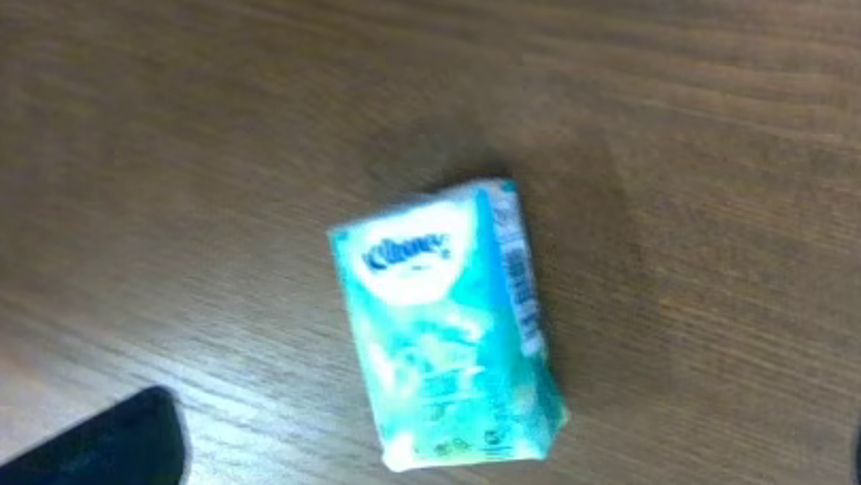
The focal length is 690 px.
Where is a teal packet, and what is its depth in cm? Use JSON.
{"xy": [430, 258], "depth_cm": 18.9}
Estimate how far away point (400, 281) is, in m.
0.193
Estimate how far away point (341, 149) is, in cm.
23.7
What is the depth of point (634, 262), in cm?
20.0
